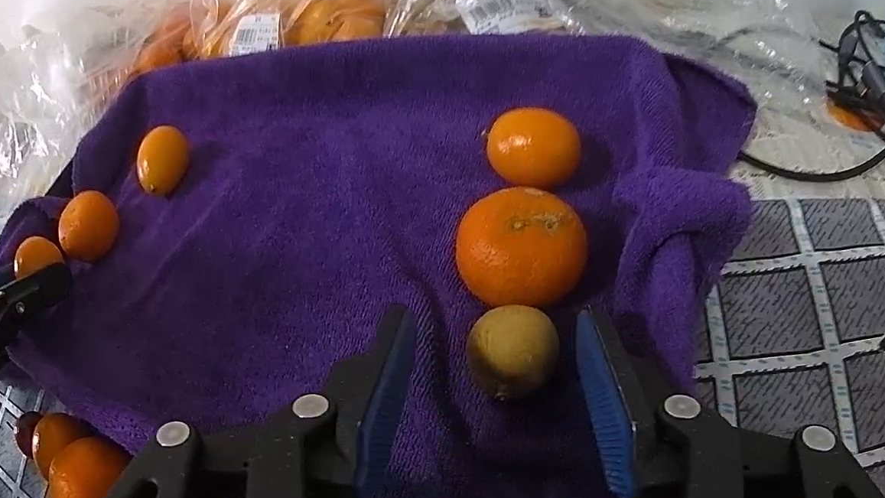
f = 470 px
Query: How far away does the dull yellow-brown fruit near <514, 340> sit from the point where this was shot in cm? Roughly is fine.
Result: about 12 cm
Query: From the camera, how far is the purple towel near <340, 164> in cm? Roughly is fine.
Result: about 21 cm
